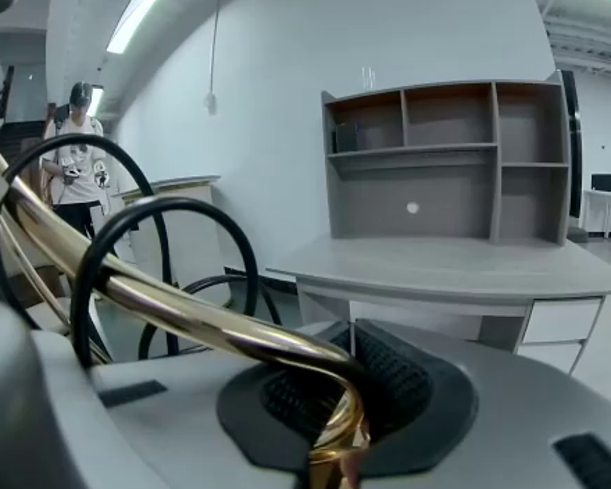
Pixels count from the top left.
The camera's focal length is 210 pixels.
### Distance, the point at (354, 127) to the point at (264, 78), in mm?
690 mm or so.

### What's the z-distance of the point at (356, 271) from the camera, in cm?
Roughly 50.6 cm.

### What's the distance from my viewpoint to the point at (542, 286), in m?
Approximately 0.259 m.

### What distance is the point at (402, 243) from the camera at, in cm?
It's 65.7 cm away.

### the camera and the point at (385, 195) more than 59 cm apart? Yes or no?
yes

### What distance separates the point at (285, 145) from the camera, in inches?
Close to 39.1 in.

